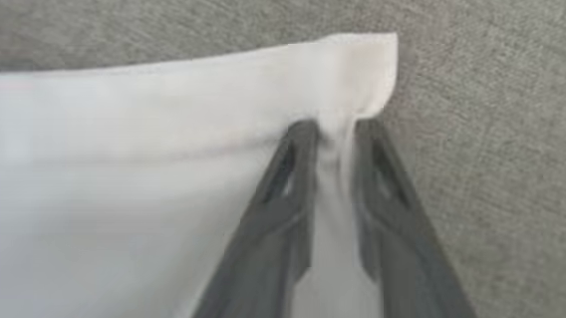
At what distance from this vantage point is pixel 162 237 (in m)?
0.093

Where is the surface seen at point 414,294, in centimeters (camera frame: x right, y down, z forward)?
(1.7, 1.7, 6.5)

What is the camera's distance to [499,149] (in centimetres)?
9.9

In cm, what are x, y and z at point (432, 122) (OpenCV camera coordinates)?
(3.1, -0.7, 9.8)

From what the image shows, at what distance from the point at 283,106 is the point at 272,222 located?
2.6cm

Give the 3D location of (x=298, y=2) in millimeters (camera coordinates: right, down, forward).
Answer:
(3, -32, 97)

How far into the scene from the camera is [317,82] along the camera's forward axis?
0.309ft

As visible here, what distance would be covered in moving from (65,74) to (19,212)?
0.024m

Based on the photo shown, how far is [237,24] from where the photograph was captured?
9.7cm

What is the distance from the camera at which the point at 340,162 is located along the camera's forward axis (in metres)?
0.093

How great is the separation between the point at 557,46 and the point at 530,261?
0.046m

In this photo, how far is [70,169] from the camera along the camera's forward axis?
90 mm

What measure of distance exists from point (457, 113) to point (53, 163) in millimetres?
76

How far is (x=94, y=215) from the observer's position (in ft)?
0.299

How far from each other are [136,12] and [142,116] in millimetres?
22

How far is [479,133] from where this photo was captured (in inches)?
3.88

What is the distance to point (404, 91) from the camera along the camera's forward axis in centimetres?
9.8

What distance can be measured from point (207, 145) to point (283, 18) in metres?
0.029
